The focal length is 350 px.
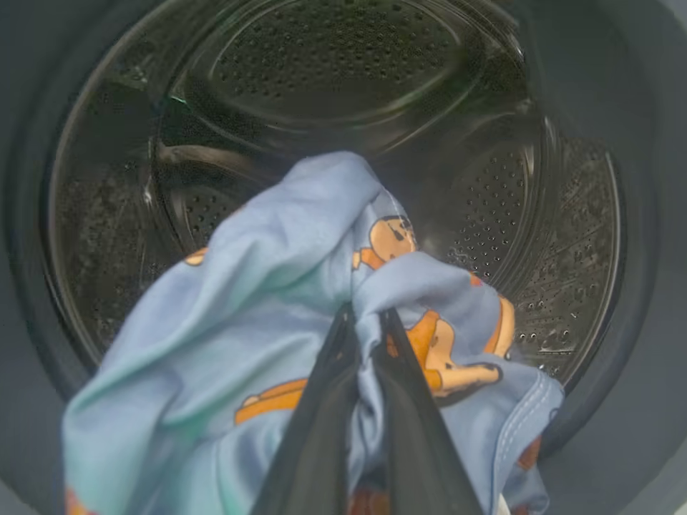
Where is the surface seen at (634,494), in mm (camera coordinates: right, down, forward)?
(124, 102, 136)

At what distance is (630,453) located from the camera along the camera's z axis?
0.141 m

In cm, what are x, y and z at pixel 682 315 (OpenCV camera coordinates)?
(12.9, 2.3, 12.1)

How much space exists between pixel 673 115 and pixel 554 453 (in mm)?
177

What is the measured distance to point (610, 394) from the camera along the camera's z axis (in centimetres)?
15.9

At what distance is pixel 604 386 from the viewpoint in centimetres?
16.4

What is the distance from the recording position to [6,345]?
0.156 metres

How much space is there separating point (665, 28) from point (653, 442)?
0.505ft

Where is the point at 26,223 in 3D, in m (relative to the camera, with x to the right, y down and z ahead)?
(-0.146, -0.016, 0.168)

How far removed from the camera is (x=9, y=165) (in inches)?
5.76

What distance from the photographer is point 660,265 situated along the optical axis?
0.131 m

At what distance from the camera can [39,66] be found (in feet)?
0.429

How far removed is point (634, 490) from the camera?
0.136 meters

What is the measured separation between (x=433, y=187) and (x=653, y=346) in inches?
10.57

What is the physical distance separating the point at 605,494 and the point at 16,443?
25.7 centimetres

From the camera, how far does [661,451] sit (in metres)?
0.128
